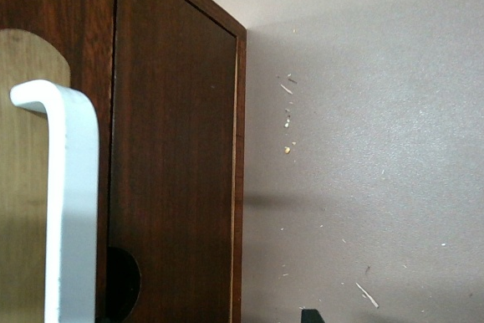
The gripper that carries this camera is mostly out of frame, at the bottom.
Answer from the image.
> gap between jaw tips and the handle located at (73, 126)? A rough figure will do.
About 0.11 m straight-line.
